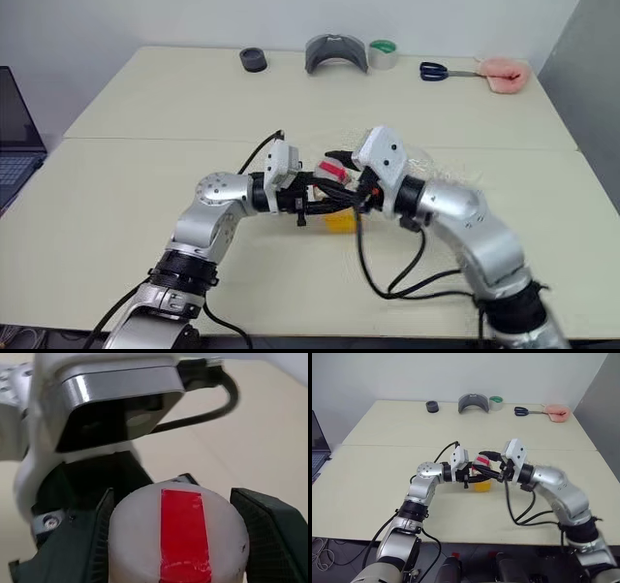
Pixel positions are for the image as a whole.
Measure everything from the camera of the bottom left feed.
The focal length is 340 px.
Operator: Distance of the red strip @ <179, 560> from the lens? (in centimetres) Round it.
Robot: 8 cm.
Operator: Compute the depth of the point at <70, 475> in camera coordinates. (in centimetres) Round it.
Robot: 14 cm.
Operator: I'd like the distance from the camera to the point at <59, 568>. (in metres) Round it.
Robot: 0.06 m.
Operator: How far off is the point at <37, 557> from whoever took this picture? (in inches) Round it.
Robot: 3 in.
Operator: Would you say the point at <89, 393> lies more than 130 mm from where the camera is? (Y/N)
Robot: N.
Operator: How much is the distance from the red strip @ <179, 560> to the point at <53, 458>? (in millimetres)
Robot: 84 mm.
